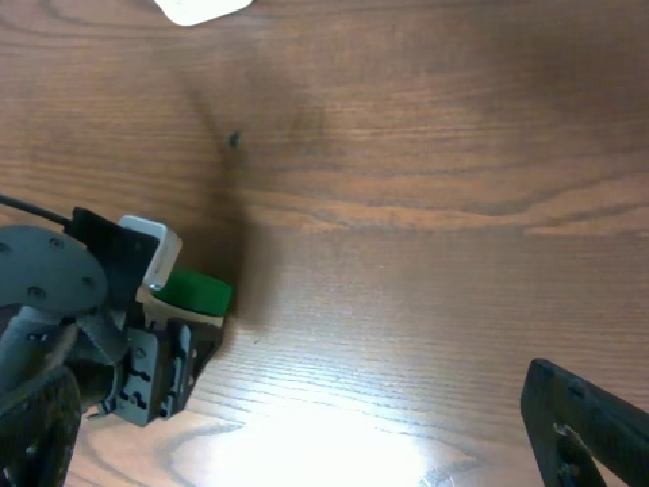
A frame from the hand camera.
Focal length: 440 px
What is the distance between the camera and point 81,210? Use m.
0.282
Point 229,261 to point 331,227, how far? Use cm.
10.1
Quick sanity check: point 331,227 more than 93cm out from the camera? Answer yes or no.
no
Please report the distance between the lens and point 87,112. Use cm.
45.0
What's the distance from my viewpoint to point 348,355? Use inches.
14.8
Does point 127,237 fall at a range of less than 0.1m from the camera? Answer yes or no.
no
